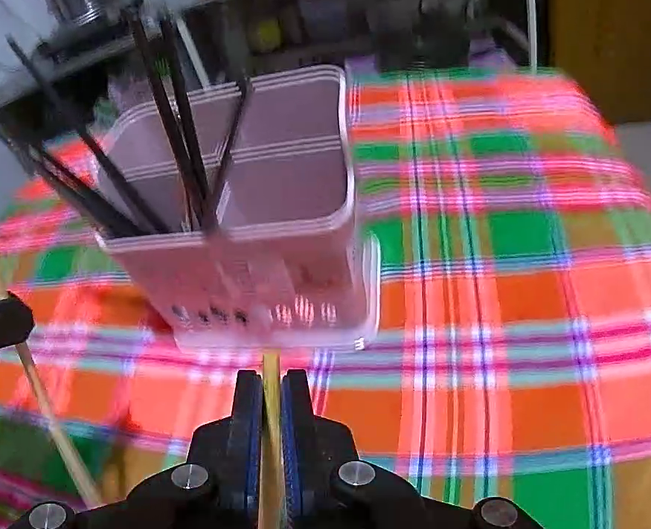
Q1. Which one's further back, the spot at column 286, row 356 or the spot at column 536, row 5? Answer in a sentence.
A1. Comparing how far the spot at column 286, row 356 and the spot at column 536, row 5 are from the camera, the farther is the spot at column 536, row 5.

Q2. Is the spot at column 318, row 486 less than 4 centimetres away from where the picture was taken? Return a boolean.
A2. false

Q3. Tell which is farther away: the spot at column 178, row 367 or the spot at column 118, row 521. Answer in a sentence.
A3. Comparing the spot at column 178, row 367 with the spot at column 118, row 521, the object at greater depth is the spot at column 178, row 367.

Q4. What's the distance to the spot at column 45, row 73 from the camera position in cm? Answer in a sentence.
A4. The spot at column 45, row 73 lies at roughly 113.4 centimetres from the camera.

